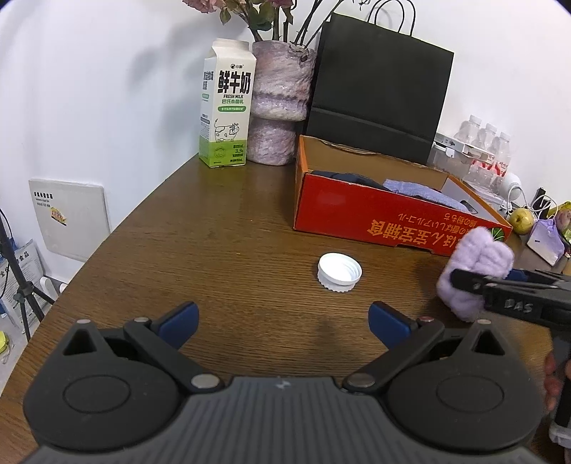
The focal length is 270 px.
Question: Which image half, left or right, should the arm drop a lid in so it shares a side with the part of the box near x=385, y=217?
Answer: right

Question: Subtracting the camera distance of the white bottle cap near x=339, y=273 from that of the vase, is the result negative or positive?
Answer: positive

